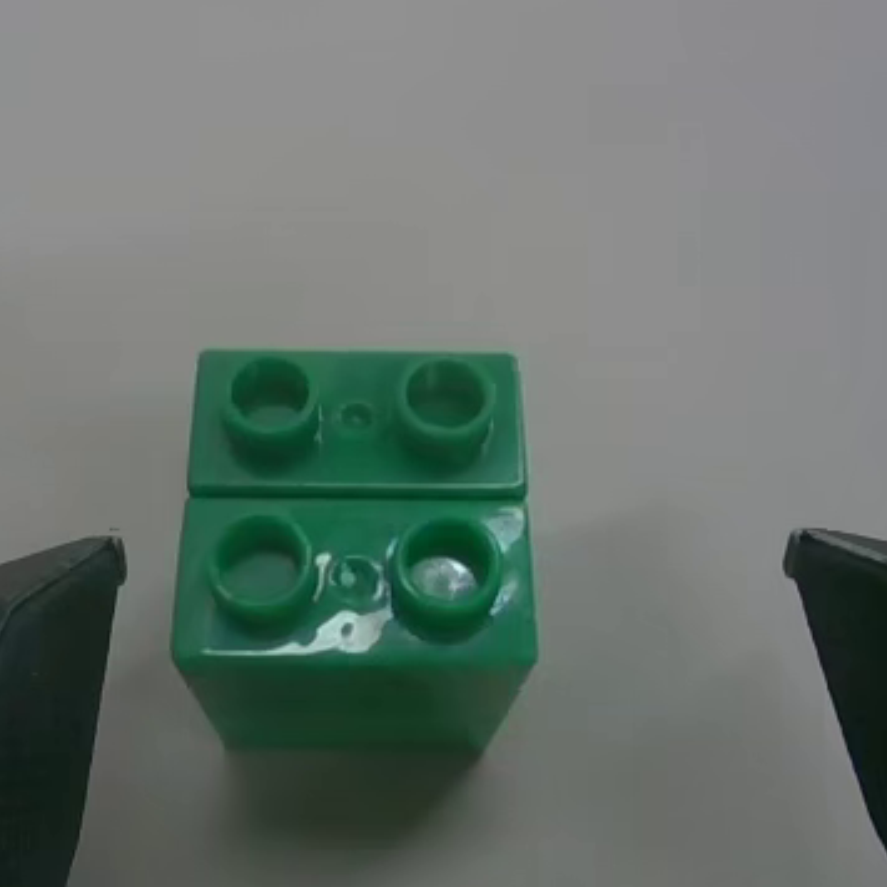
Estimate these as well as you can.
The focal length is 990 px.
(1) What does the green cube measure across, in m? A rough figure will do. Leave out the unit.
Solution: 0.03
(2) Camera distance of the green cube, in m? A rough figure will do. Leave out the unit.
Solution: 0.10
